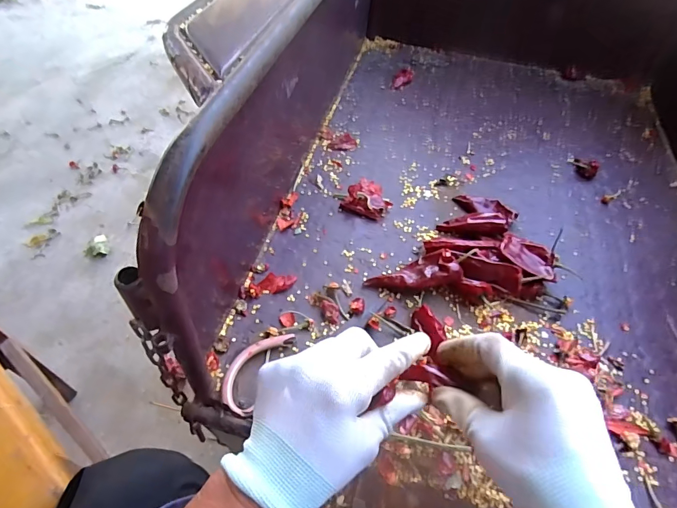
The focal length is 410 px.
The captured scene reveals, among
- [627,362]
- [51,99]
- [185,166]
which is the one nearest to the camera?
[185,166]

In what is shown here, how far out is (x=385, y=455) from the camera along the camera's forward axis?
0.34m

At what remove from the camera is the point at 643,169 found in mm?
627

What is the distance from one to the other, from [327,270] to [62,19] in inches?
72.31

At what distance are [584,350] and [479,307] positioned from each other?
108 millimetres

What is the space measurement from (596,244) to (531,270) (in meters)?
0.13

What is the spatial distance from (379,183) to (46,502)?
0.48m

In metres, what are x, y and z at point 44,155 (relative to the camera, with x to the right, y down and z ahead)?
(-0.837, -0.282, 1.138)

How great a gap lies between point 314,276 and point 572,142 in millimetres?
484

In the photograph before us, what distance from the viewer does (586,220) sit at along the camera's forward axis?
546 mm

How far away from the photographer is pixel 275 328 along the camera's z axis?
404 mm

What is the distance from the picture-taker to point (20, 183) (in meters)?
1.06

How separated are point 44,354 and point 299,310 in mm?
642

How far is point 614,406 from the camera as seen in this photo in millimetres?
388

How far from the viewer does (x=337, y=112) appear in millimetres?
667

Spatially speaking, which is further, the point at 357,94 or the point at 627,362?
the point at 357,94

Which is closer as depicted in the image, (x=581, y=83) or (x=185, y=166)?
(x=185, y=166)

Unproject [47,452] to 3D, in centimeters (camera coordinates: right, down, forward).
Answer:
(-23.9, 16.3, 32.2)

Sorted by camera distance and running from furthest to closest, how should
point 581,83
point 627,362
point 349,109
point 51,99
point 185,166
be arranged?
point 51,99
point 581,83
point 349,109
point 627,362
point 185,166

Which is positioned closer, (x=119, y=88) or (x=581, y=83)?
(x=581, y=83)

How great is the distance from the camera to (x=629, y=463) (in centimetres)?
35.8

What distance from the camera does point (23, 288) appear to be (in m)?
0.90

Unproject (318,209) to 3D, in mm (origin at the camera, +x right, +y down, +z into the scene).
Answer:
(-27, -56, 526)
